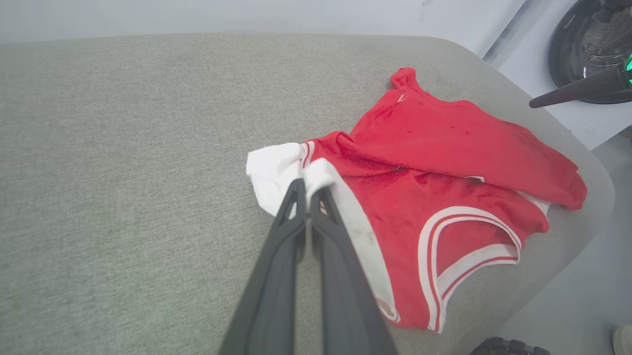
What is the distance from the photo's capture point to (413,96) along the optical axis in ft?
1.142

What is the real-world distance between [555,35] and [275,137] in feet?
3.622

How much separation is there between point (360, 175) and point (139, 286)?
0.653 feet

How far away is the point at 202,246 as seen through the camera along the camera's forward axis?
0.192 meters

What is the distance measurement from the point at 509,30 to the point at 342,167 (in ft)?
3.771

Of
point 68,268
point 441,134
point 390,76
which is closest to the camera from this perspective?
point 68,268

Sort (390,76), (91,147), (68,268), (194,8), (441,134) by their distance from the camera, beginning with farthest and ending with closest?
(194,8)
(390,76)
(441,134)
(91,147)
(68,268)

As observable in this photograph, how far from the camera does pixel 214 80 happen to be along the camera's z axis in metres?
0.300

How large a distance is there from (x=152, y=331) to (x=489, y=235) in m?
0.304

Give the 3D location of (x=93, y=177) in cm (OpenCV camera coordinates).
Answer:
(-18.1, 0.0, 20.0)

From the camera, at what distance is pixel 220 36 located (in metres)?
0.380

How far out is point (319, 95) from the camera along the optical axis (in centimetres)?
32.2

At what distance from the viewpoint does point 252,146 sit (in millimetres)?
250

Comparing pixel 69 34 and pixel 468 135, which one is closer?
pixel 468 135

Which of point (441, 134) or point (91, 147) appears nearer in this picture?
point (91, 147)

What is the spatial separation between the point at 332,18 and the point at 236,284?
680 millimetres

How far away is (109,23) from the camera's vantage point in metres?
0.461

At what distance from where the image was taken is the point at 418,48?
0.511 meters

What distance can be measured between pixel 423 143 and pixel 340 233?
25.0 cm

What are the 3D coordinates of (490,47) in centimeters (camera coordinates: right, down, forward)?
(72.3, -54.2, 98.7)

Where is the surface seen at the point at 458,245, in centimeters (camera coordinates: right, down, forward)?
(13.9, 6.6, 24.3)

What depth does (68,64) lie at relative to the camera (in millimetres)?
276
